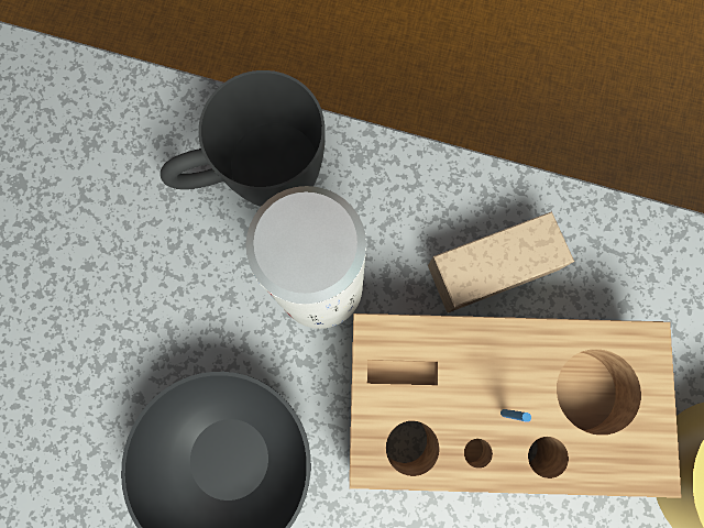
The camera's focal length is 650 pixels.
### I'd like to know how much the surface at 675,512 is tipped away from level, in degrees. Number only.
90

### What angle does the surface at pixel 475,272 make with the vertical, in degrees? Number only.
90

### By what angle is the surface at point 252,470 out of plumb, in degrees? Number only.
90

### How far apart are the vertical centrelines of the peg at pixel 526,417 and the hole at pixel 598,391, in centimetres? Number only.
5.2

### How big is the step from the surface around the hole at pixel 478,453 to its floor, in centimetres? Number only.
2.5

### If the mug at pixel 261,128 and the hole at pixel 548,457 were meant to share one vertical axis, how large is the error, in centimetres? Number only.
23.6

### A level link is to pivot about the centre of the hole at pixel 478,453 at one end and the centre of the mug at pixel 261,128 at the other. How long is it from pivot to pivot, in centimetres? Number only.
21.3

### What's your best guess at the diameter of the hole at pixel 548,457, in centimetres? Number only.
2.1

